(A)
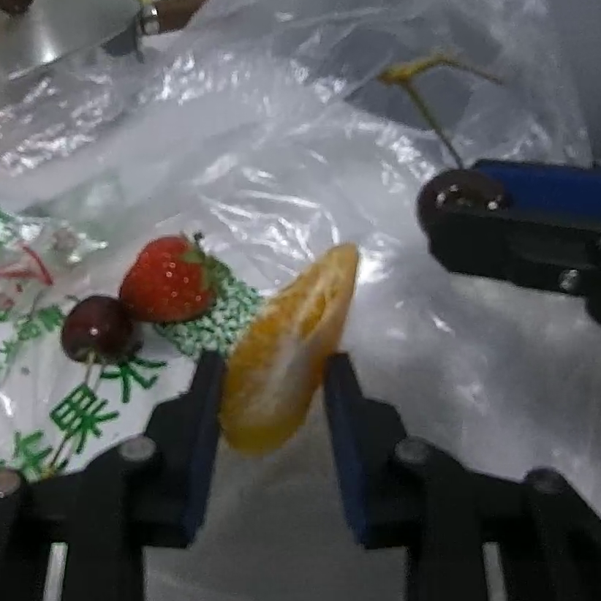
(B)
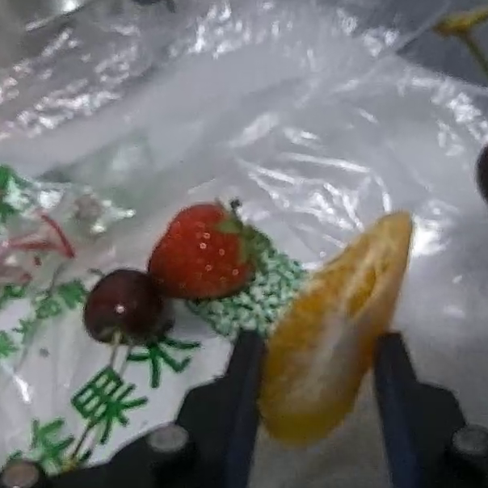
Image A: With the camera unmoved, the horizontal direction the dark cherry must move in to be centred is right.
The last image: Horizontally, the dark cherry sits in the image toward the left.
